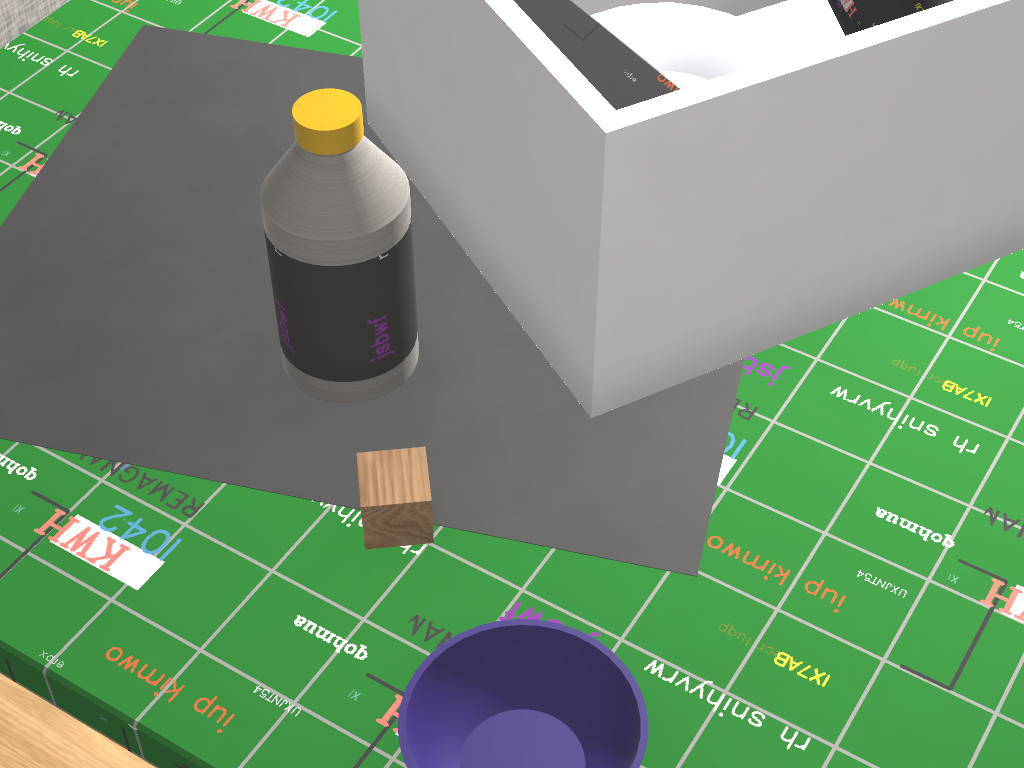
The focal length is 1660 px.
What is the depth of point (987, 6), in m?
0.73
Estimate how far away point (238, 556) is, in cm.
73.7
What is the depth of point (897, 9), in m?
0.84
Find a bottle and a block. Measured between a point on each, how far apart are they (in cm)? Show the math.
Bottle: pixel (340, 256), depth ≈ 73.3 cm
Block: pixel (395, 498), depth ≈ 72.2 cm
Difference in the image plane ≈ 10.9 cm
Depth difference = 73.3 − 72.2 = 1.1 cm
Straight-line distance = √(difference in the image plane² + depth difference²) = √(10.9² + 1.1²) = 11.0 cm
